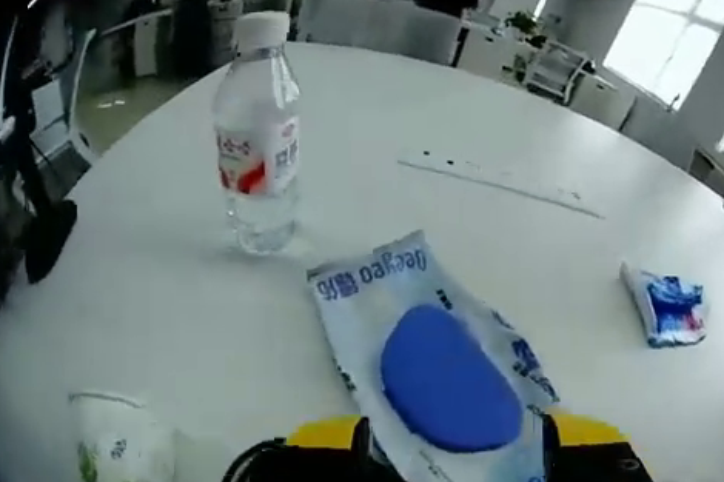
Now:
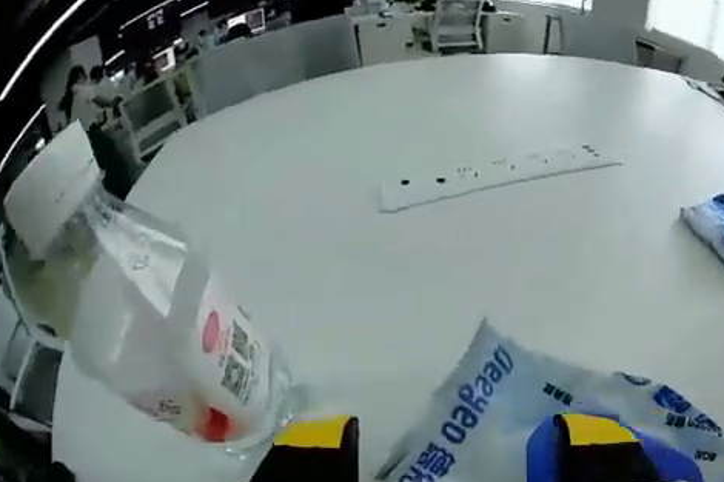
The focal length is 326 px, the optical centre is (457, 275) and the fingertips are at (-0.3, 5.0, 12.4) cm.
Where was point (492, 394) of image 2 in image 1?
[401, 271]
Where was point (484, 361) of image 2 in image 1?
[407, 250]
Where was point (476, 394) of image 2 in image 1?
[391, 262]
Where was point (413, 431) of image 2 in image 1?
[344, 259]
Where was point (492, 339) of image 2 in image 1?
[419, 243]
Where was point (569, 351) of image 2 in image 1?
[469, 283]
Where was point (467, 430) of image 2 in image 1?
[374, 278]
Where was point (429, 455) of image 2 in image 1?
[343, 278]
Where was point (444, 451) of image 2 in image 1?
[354, 283]
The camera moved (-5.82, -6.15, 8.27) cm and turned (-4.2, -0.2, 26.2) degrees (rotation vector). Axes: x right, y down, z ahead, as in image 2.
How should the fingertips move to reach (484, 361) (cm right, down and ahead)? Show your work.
Match in image 1: (407, 250)
Lens distortion: small
Without the rotation = (407, 250) rotated by (4.2, 0.2, -26.2) degrees = (397, 251)
Shift in y = 251 − 361 = -110 px
Pixels from centre = 251 − 275 = -24 px
Depth = (focal length × move down − pixels from centre × move ahead) ÷ shift = (326 × (-6.15) − (-24) × 8.27) ÷ (-110) = (-2004.9 − (-198.48)) ÷ (-110) = -1806.42 ÷ (-110) = 16.4 cm
Right of the camera = (x − centre x) × depth ÷ focal length = (484 − 457) × 16.4 ÷ 326 = 1.4 cm
Down from the camera = (y − centre y) × depth ÷ focal length = (361 − 275) × 16.4 ÷ 326 = 4.3 cm
From the fingertips = (right, down, depth) − fingertips = (1.4, 4.3, 16.4) − (-0.3, 5.0, 12.4) = (1.7, -0.7, 4.0) cm
Between the fingers? no
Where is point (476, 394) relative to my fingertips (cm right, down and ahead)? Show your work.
Match in image 1: (391, 262)
Lens distortion: small
Without the rotation = (391, 262) rotated by (4.2, 0.2, -26.2) degrees = (388, 269)
Shift in y = 269 − 394 = -125 px
Pixels from centre = 269 − 275 = -6 px
Depth = (focal length × move down − pixels from centre × move ahead) ÷ shift = (326 × (-6.15) − (-6) × 8.27) ÷ (-125) = (-2004.9 − (-49.62)) ÷ (-125) = -1955.28 ÷ (-125) = 15.6 cm
Right of the camera ≈ 1.0 cm
Down from the camera ≈ 6.0 cm
From the fingertips = (right, down, depth) − fingertips = (1.0, 6.0, 15.6) − (-0.3, 5.0, 12.4) = (1.3, 1.0, 3.2) cm
Between the fingers? no
